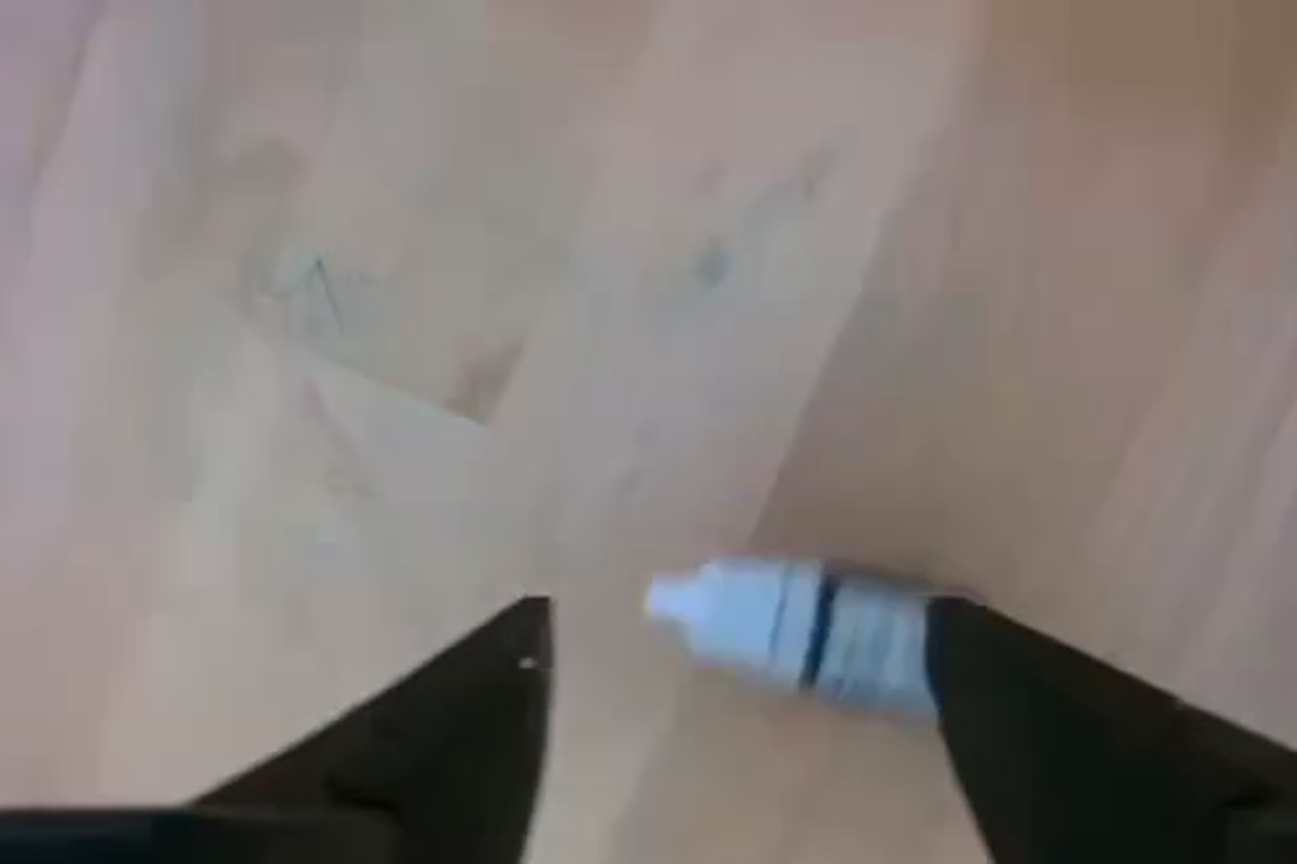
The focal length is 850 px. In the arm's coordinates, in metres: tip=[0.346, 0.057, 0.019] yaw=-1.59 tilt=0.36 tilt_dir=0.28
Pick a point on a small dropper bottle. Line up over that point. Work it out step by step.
Small dropper bottle: at (815, 635)
Going straight down, the gripper lands at: (740, 604)
Offset right in the image ≈ 0.011 m
Offset up in the image ≈ -0.004 m
Image right, in the arm's axes = (cos(yaw), sin(yaw)) = (cos(-1.59), sin(-1.59)) = (-0.019, -1.000)
Image up, in the arm's axes = (-sin(yaw), cos(yaw)) = (1.000, -0.019)
Move = offset right × image right + offset up × image up = 0.011 × (-0.019, -1.000) + (-0.004) × (1.000, -0.019) = (-0.004, -0.011) m
New position = tip + move = (0.346, 0.057) + (-0.004, -0.011) = (0.342, 0.046) m
Distance to move = √((-0.004)² + (-0.011)²) = 0.012 m
Lined up before moving (within 0.02 m)? 0.012 < 0.02, so yes
